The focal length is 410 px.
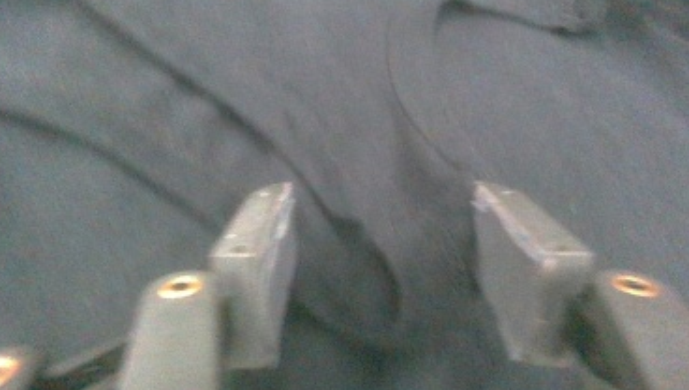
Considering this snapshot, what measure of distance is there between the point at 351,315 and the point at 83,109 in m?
0.09

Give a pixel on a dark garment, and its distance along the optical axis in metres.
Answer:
(178,85), 0.128 metres

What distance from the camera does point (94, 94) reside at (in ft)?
0.37

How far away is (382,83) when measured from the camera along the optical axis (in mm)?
154

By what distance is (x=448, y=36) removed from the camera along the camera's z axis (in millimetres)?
178

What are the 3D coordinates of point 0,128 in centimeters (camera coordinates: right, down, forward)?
(-8.7, -1.7, 10.1)

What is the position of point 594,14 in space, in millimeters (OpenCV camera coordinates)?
(120, -87, 193)

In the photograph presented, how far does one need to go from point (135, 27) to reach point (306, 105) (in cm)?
6.1

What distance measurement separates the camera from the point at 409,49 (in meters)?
0.17

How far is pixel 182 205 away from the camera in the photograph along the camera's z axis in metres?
0.11

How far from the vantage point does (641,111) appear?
172 mm

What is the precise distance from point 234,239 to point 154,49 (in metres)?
0.08

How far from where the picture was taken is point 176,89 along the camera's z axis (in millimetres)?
126

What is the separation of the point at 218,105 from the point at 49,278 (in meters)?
0.07

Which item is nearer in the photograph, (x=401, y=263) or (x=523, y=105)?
(x=401, y=263)

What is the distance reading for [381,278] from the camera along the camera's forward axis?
4.38 inches

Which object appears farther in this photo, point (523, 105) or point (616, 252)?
point (523, 105)

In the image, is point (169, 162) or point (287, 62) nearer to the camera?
point (169, 162)
